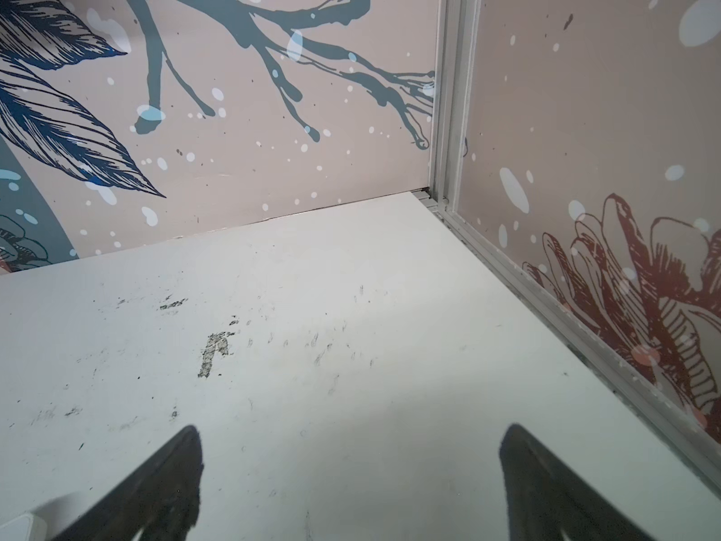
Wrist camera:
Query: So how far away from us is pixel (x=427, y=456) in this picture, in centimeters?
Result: I'd estimate 19.5 centimeters.
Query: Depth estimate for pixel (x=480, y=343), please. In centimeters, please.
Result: Estimated at 25.8 centimeters.
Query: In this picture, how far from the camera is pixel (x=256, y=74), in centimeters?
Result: Maybe 38.8 centimeters.
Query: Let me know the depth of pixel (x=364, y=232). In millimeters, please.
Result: Its depth is about 403 millimeters.
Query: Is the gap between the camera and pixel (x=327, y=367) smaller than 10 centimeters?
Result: no
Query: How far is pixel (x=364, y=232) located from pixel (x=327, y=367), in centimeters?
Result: The distance is about 19.8 centimeters.
